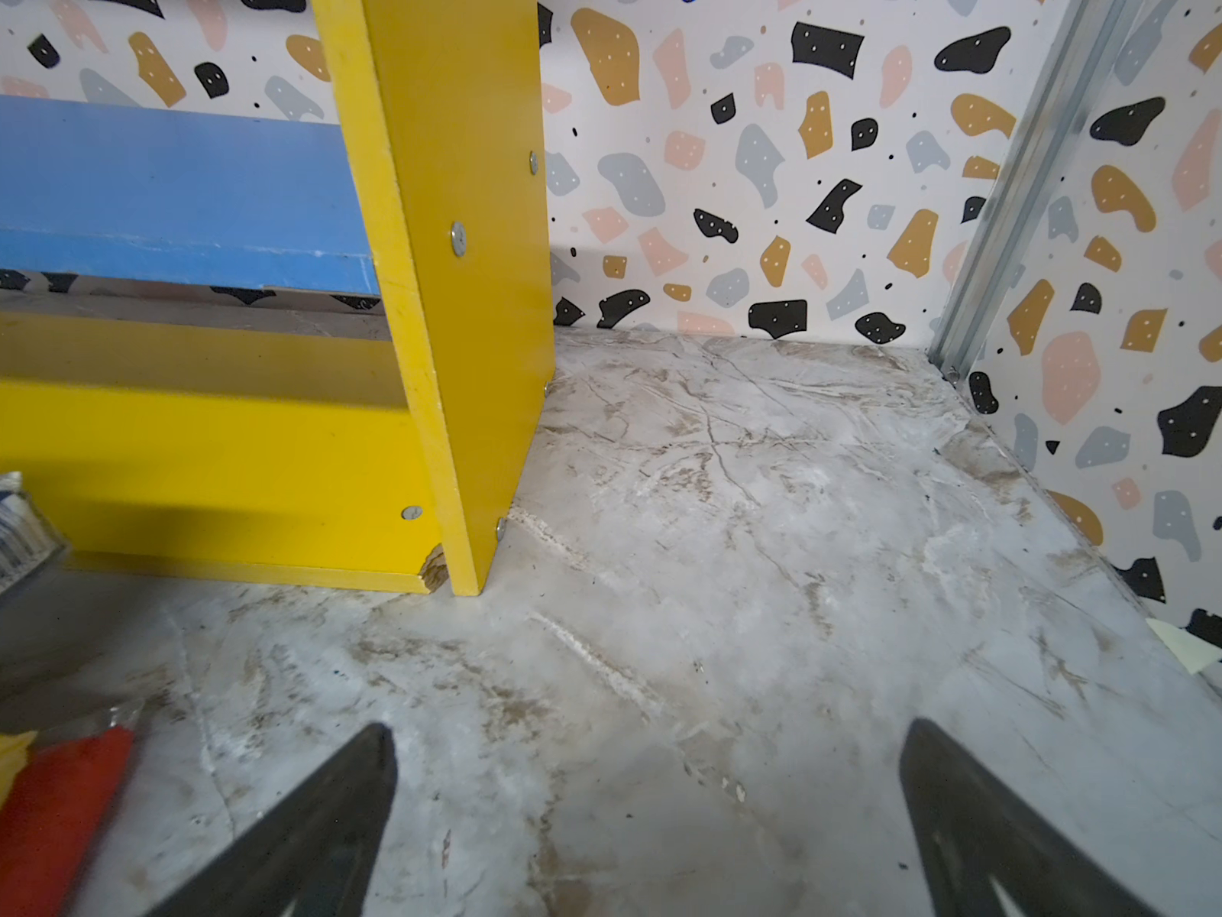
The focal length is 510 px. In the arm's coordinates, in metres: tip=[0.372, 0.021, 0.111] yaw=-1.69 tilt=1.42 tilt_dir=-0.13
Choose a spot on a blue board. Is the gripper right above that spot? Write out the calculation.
Blue board: at (63, 186)
Going straight down, the gripper lands: below the picture
Gap right in the picture ≈ -0.202 m
Gap up in the picture ≈ 0.145 m
Picture right, in the arm's axes = (cos(yaw), sin(yaw)) = (cos(-1.69), sin(-1.69)) = (-0.119, -0.993)
Picture up, in the arm's axes = (-sin(yaw), cos(yaw)) = (0.993, -0.119)
Move = gap right × picture right + gap up × picture up = -0.202 × (-0.119, -0.993) + 0.145 × (0.993, -0.119) = (0.168, 0.183) m
New position = tip + move = (0.372, 0.021) + (0.168, 0.183) = (0.540, 0.204) m
Length of the move = √(0.168² + 0.183²) = 0.248 m
Lined up (within 0.02 m)? 0.248 ≥ 0.02, so no
